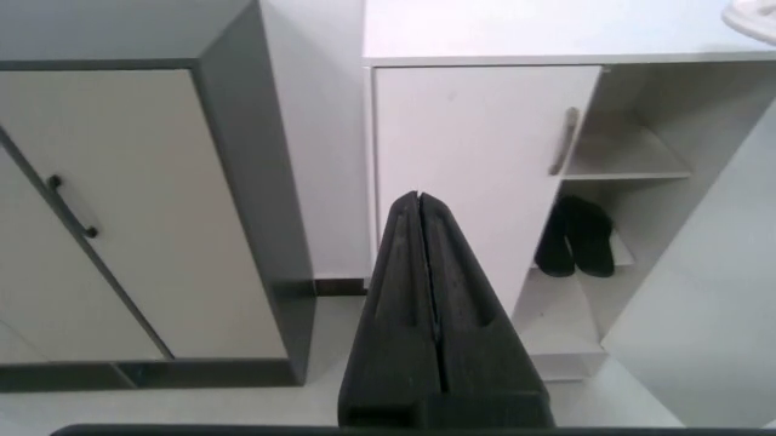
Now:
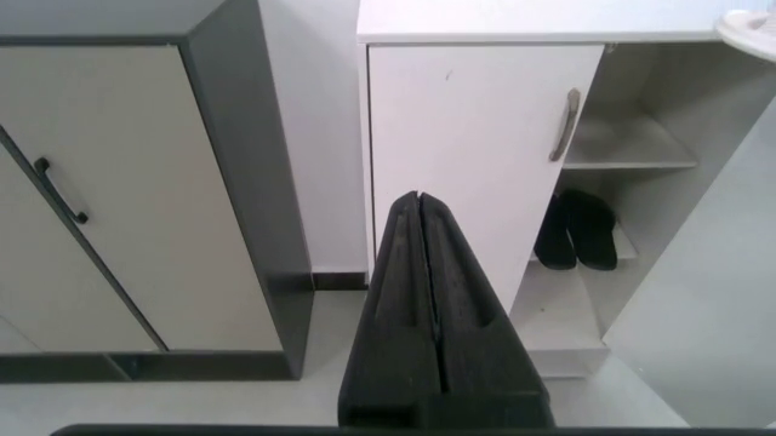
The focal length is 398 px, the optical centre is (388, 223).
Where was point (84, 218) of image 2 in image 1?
[93, 232]
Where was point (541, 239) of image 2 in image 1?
[541, 247]
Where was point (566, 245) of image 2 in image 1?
[565, 252]
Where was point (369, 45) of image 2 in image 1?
[375, 67]
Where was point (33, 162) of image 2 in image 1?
[45, 180]
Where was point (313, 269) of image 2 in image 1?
[315, 275]
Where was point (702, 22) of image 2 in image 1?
[695, 46]
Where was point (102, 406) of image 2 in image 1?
[108, 414]
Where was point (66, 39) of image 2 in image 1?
[81, 63]
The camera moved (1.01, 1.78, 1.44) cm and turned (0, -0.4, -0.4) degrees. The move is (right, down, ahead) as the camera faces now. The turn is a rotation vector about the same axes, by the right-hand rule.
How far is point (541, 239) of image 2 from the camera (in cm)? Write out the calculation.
In image 1: (541, 247)
Lens distortion: small
With the camera's turn undone = (541, 247) rotated by (0, 0.4, 0.4) degrees = (544, 248)
Parallax in y = 248 - 239 = 9 px, too small to triangulate
Depth: about 75.5 cm
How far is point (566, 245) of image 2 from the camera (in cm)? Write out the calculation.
In image 1: (565, 252)
Lens distortion: small
With the camera's turn undone = (565, 252) rotated by (0, 0.4, 0.4) degrees = (568, 253)
Parallax in y = 253 - 245 = 8 px, too small to triangulate
Depth: about 74.5 cm
